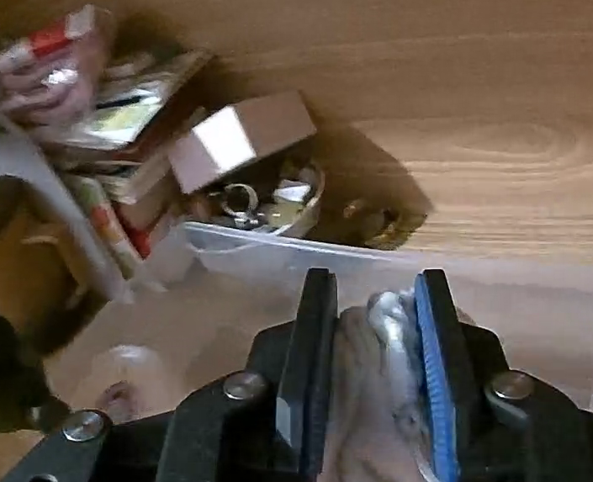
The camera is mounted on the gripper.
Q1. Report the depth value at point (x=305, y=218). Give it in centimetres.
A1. I'd say 32.3 cm.

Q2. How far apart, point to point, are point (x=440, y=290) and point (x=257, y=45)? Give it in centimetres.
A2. About 27.2 cm, straight-line.

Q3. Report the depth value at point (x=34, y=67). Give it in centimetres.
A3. 32.9 cm or so.

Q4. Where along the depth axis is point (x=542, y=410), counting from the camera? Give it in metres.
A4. 0.072 m or so.

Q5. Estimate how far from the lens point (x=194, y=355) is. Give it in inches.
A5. 12.9 in, roughly.

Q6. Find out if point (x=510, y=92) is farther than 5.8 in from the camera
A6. Yep

